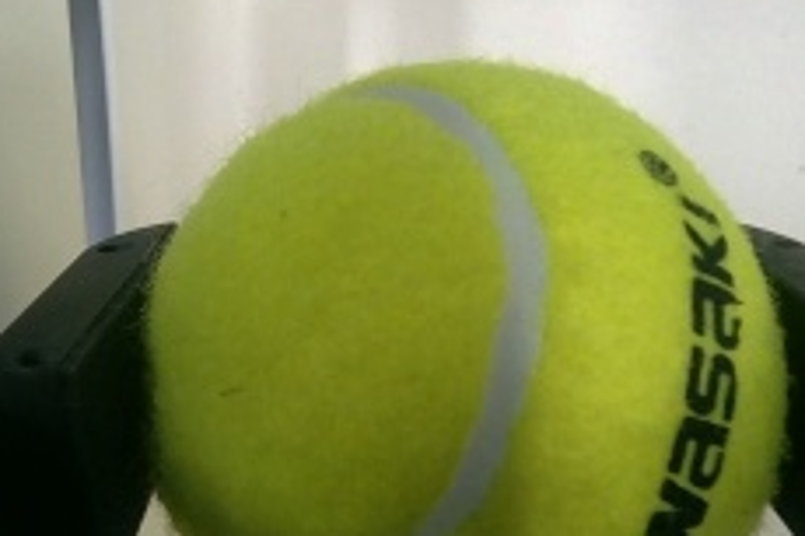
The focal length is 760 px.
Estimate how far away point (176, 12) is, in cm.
23.0
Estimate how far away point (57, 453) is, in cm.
7.1
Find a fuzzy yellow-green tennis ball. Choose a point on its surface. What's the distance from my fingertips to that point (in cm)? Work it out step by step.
Where the fingertips would meet: at (443, 334), depth ≈ 11.2 cm
Fuzzy yellow-green tennis ball: at (463, 338), depth ≈ 6.4 cm
Forward = object depth - fingertip depth = 6.4 - 11.2 = -4.8 cm
Right of the fingertips ≈ -0.2 cm
Down from the fingertips ≈ -0.3 cm
Straight-line distance = √(forward² + right² + down²) = √((-4.8)² + (-0.2)² + (-0.3)²) = 4.8 cm
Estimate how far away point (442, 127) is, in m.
0.070
